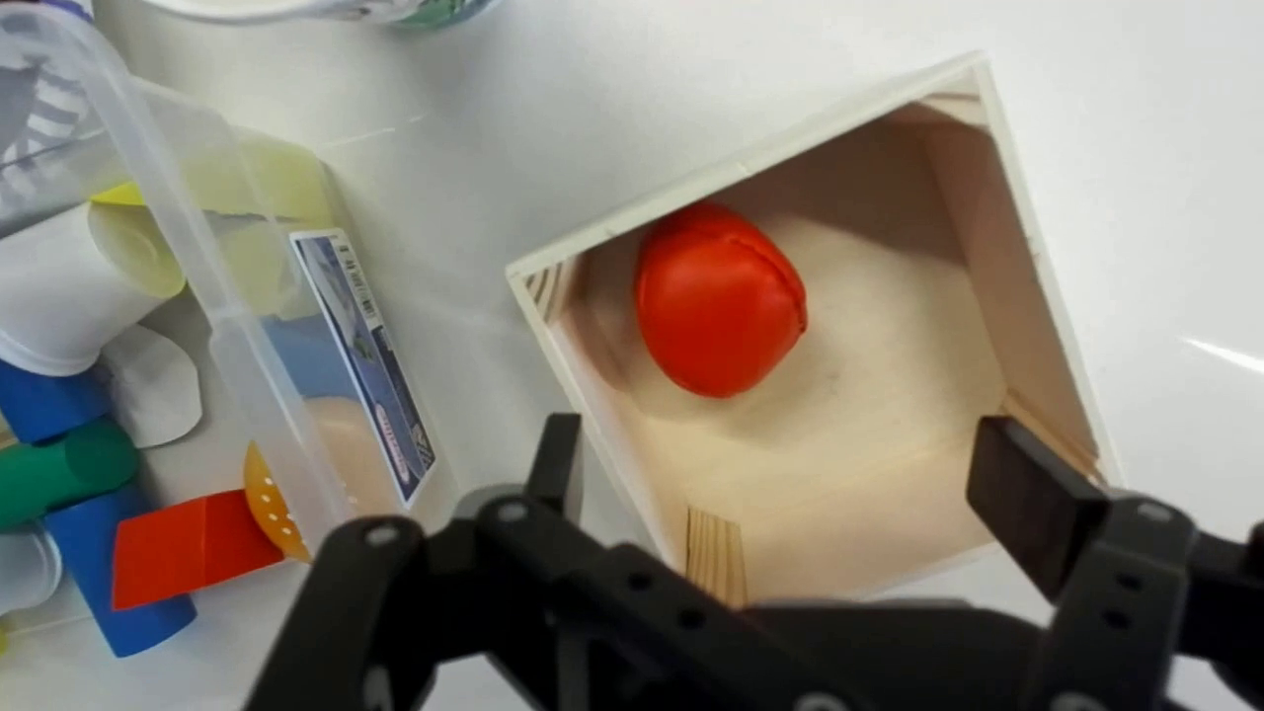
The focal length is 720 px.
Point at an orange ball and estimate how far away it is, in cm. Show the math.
Location: (722, 294)
Edge pixels: (647, 237), (775, 364)
Size in the image = sqrt((775 - 647)^2 + (364 - 237)^2) = 180 px
Real size: about 5.4 cm
Distance from the camera = focal length * real size / size in the image = 720 * 5.4 / 180 = 21.6 cm
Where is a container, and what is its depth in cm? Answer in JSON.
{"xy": [792, 482], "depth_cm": 27.1}
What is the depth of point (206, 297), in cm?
15.1
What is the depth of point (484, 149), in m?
0.246
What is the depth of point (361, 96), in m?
0.243
